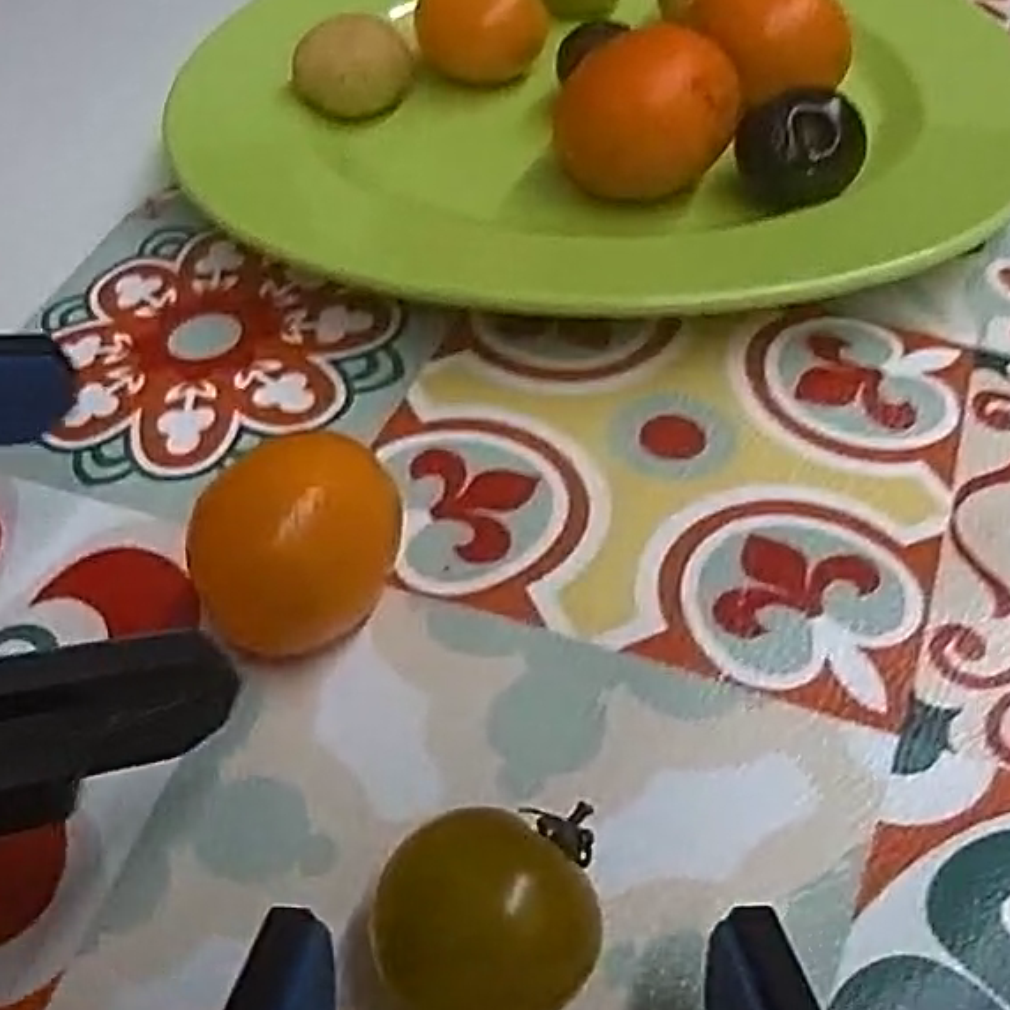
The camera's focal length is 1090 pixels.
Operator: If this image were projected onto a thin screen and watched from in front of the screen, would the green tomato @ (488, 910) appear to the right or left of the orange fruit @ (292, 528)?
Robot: right
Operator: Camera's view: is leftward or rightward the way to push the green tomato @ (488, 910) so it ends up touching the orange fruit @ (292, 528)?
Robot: leftward
